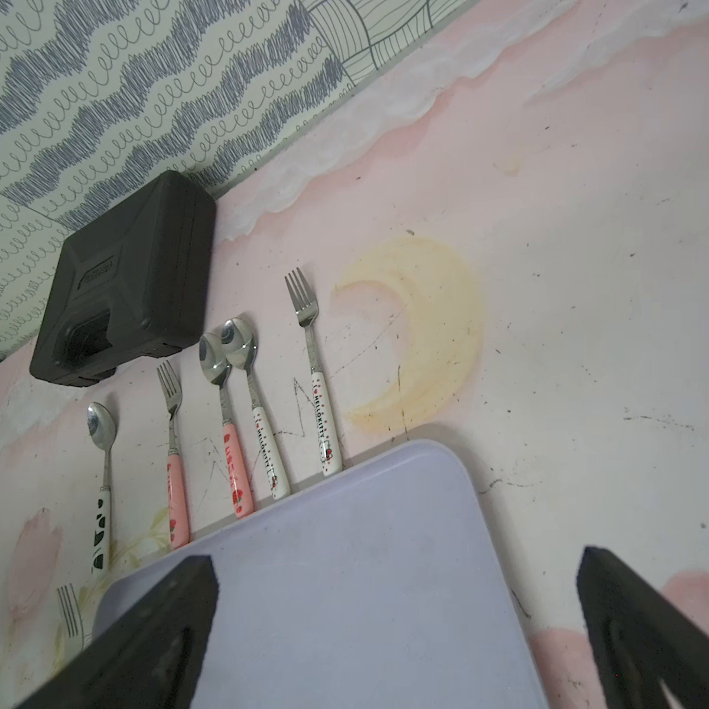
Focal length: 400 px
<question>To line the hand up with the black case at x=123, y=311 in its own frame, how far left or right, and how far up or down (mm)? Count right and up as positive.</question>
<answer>[-273, -60]</answer>
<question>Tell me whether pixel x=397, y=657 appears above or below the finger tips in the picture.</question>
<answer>below</answer>
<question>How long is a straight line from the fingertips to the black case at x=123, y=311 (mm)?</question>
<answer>416</answer>
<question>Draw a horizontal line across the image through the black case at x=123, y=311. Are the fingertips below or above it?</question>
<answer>below</answer>
